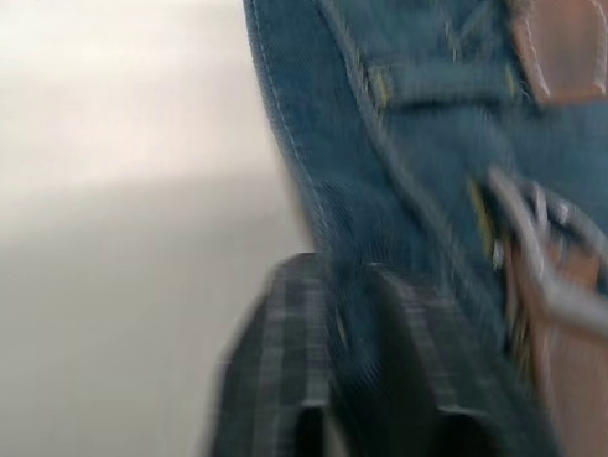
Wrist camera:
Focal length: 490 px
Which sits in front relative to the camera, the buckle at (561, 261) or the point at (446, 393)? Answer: point at (446, 393)
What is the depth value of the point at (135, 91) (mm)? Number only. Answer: 134
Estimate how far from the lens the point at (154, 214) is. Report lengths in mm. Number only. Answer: 119
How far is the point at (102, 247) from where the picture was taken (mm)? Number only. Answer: 113
